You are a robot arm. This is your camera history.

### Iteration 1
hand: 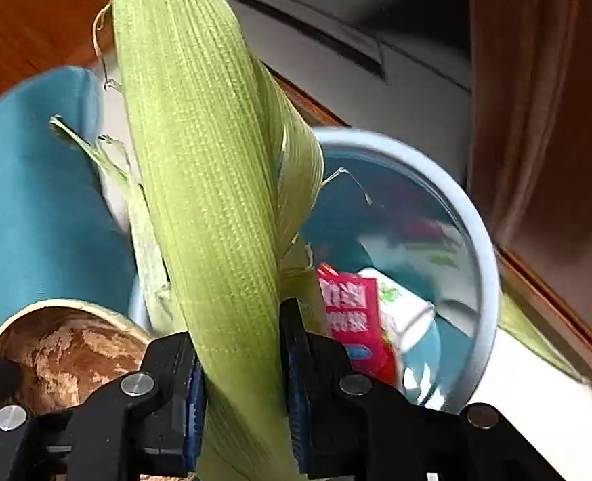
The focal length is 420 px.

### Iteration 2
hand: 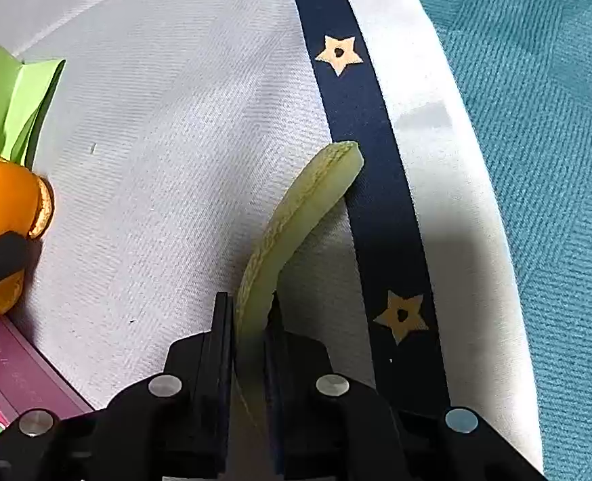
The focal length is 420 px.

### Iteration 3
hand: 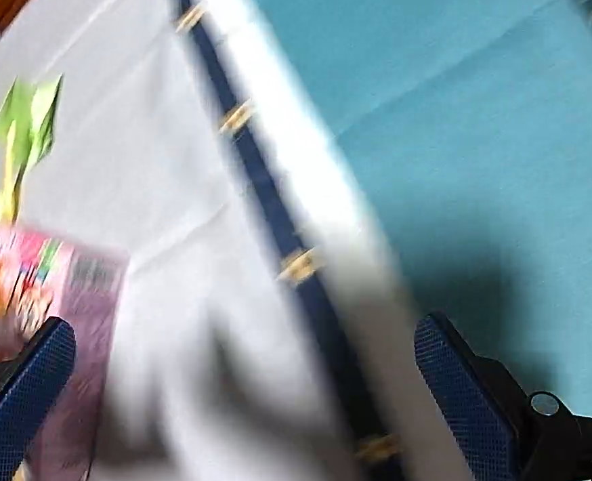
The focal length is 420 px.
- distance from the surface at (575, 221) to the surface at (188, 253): 19 cm.
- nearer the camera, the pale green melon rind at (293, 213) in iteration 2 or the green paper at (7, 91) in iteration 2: The pale green melon rind.
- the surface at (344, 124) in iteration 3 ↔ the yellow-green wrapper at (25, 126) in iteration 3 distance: 29 cm.
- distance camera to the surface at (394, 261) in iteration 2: 12 cm.
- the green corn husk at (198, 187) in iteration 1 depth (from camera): 8 cm.
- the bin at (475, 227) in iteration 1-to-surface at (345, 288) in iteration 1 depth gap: 17 cm.
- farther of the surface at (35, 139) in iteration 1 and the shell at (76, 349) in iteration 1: The surface at (35, 139) in iteration 1.
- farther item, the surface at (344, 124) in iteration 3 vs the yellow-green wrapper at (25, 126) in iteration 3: The yellow-green wrapper at (25, 126) in iteration 3.
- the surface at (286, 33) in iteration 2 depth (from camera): 15 cm.
